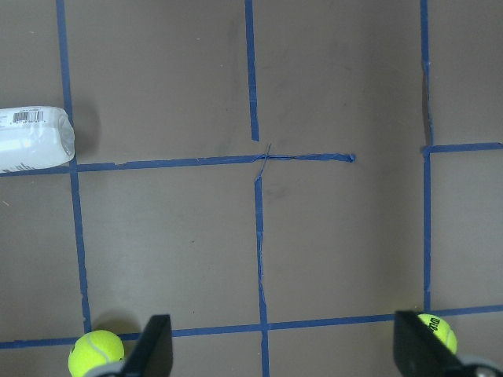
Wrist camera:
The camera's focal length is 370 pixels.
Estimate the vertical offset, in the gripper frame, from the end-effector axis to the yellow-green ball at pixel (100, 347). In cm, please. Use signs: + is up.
-17.0
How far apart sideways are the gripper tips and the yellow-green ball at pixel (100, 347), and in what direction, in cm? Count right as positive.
-20.6
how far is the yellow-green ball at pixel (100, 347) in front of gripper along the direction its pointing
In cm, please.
27.7
